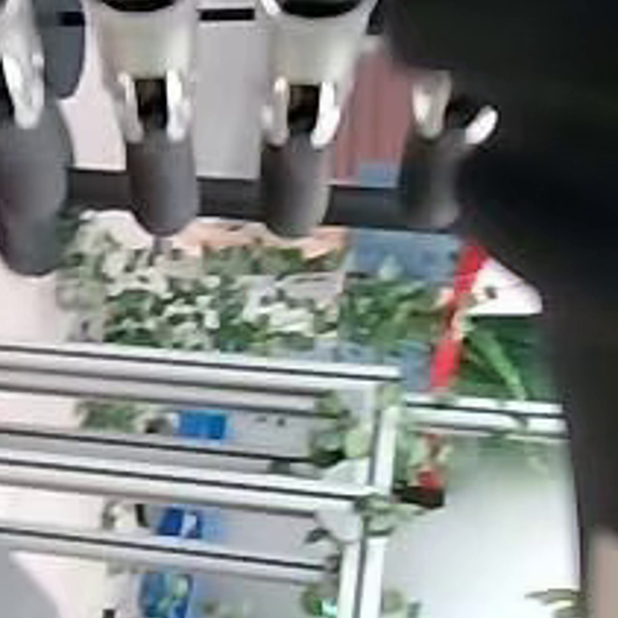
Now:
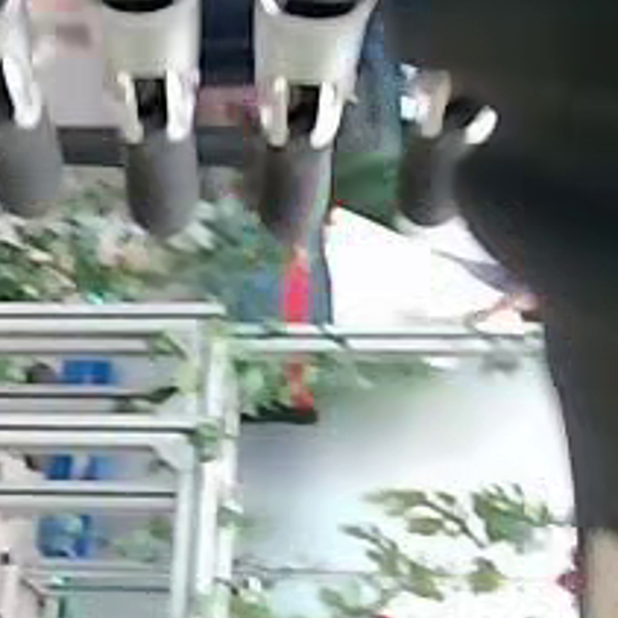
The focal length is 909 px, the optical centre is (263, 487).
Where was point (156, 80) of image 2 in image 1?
on the gripper
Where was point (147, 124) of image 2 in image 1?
on the gripper
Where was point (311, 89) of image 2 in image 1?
on the gripper
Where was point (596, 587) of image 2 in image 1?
on the gripper
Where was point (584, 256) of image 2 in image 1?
on the gripper
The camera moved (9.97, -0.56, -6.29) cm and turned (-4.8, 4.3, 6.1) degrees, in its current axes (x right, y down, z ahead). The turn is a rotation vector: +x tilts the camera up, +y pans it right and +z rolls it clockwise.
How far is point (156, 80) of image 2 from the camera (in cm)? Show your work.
Same point in image 1: it moves with the camera, so can't triangulate
Depth by eye ≈ 15.7 cm
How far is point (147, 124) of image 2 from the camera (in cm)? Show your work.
Same point in image 1: it moves with the camera, so can't triangulate
Depth by eye ≈ 16.9 cm
